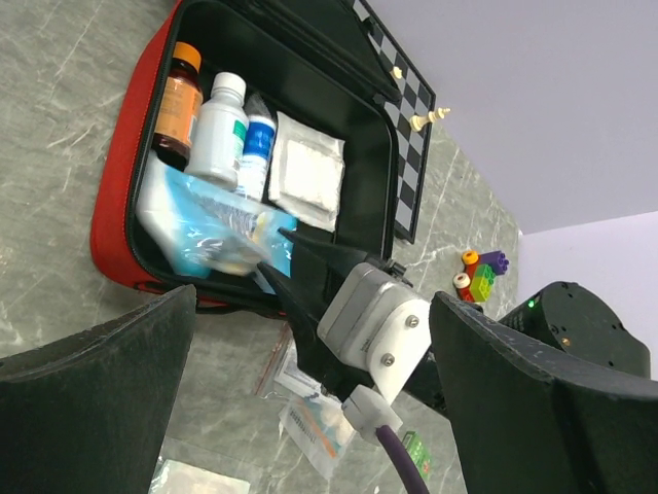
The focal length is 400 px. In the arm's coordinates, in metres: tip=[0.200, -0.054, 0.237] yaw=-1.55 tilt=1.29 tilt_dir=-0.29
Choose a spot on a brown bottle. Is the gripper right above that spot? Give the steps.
Brown bottle: pixel (181, 98)
Where the gripper would land: (98, 326)
Offset right in the picture ≈ 0.012 m
Offset up in the picture ≈ 0.173 m
Picture right, in the arm's axes = (cos(yaw), sin(yaw)) = (cos(-1.55), sin(-1.55)) = (0.021, -1.000)
Picture up, in the arm's axes = (-sin(yaw), cos(yaw)) = (1.000, 0.021)
Move = offset right * picture right + offset up * picture up = 0.012 * (0.021, -1.000) + 0.173 * (1.000, 0.021) = (0.173, -0.008) m
Goal = tip + move = (0.200, -0.054) + (0.173, -0.008) = (0.373, -0.062) m
Length of the move = sqrt(0.173^2 + (-0.008)^2) = 0.173 m
Lined up (within 0.02 m)? 0.173 >= 0.02, so no
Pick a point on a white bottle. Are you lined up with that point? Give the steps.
White bottle: pixel (216, 154)
Where the gripper would land: (98, 326)
Offset right in the picture ≈ 0.049 m
Offset up in the picture ≈ 0.140 m
Picture right, in the arm's axes = (cos(yaw), sin(yaw)) = (cos(-1.55), sin(-1.55)) = (0.021, -1.000)
Picture up, in the arm's axes = (-sin(yaw), cos(yaw)) = (1.000, 0.021)
Move = offset right * picture right + offset up * picture up = 0.049 * (0.021, -1.000) + 0.140 * (1.000, 0.021) = (0.141, -0.046) m
Goal = tip + move = (0.200, -0.054) + (0.141, -0.046) = (0.341, -0.100) m
Length of the move = sqrt(0.141^2 + (-0.046)^2) = 0.148 m
Lined up (within 0.02 m)? 0.148 >= 0.02, so no
